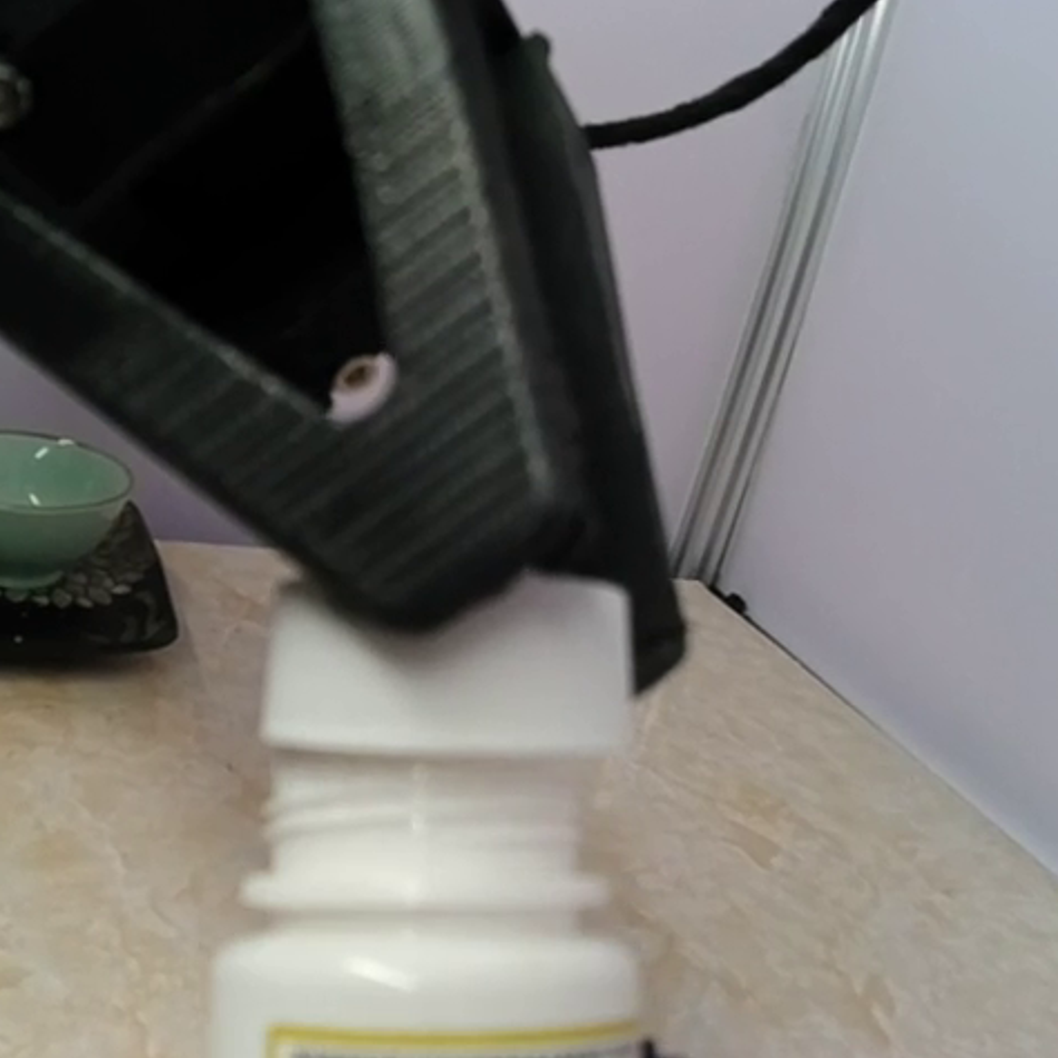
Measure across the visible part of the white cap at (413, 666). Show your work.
True size ≈ 2.7 cm
Opposite edges: (268, 666), (628, 666)
Apparent size = 628 - 268 = 360 px
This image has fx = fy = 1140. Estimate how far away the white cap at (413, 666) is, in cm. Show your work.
Depth = focal length × true size / apparent size = 1140 × 2.7 / 360 = 8.6 cm
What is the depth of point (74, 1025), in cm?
35.2
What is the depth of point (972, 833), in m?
0.615
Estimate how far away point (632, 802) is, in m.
0.572
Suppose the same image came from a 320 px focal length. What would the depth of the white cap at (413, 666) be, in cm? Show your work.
Depth = focal length × true size / apparent size = 320 × 2.7 / 360 = 2.4 cm
